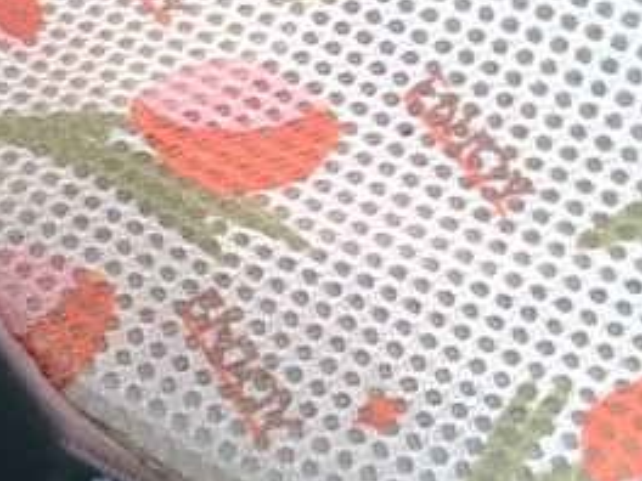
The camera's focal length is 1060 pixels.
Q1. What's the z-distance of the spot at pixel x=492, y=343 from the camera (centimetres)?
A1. 14.5 centimeters

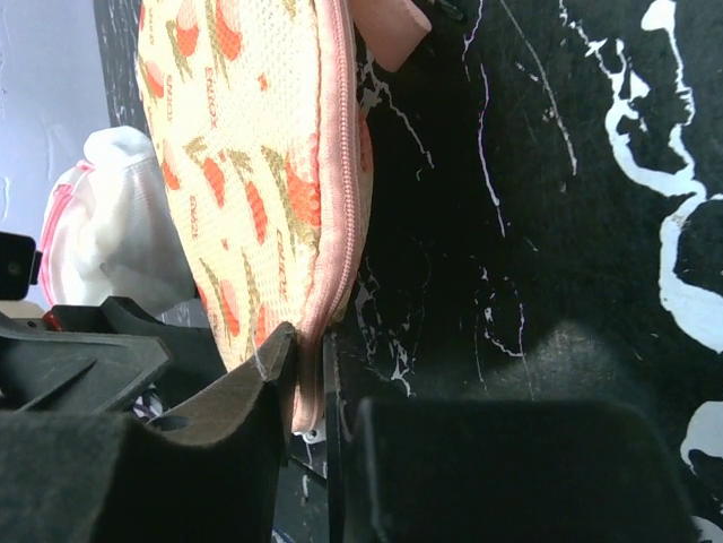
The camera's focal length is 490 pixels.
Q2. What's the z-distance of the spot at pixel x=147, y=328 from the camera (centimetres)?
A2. 31.1 centimeters

